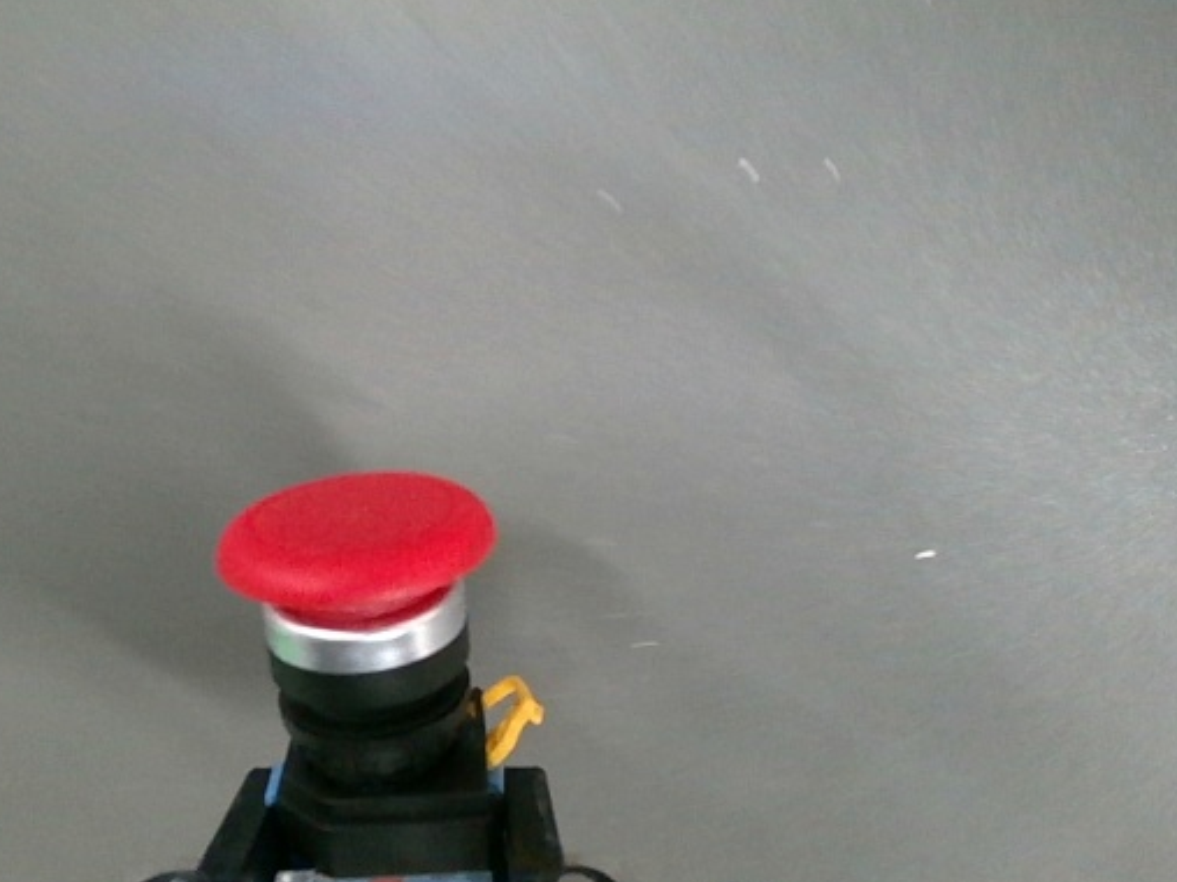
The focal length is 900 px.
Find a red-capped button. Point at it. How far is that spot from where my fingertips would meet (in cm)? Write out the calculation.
Where the fingertips would meet: at (398, 858), depth ≈ 16.4 cm
Red-capped button: at (351, 548), depth ≈ 11.8 cm
Ahead = object depth − fingertip depth = 11.8 − 16.4 = -4.6 cm
Right of the fingertips ≈ -0.3 cm
Down from the fingertips ≈ -5.8 cm
Straight-line distance = √(ahead² + right² + down²) = √((-4.6)² + (-0.3)² + (-5.8)²) = 7.4 cm
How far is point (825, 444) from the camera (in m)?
0.175
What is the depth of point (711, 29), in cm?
15.4
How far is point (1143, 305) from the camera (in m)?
0.161
